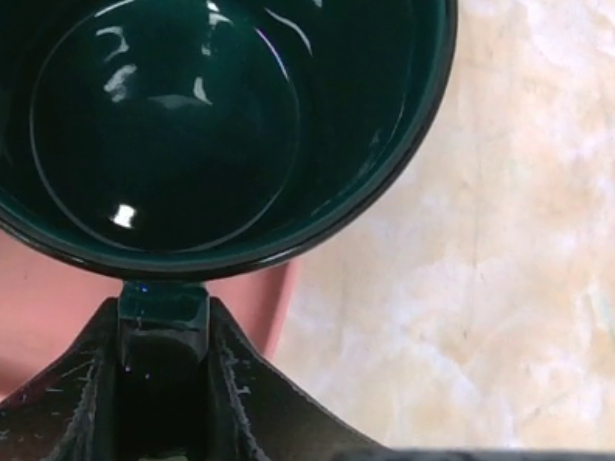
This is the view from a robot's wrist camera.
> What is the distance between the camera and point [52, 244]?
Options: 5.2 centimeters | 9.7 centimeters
9.7 centimeters
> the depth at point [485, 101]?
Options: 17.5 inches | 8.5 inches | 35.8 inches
8.5 inches
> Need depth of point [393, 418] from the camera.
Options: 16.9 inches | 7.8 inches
7.8 inches
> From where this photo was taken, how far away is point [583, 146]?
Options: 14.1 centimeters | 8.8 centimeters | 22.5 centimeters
22.5 centimeters
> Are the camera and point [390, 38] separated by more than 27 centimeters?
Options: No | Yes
No
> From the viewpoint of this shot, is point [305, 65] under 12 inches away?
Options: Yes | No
Yes
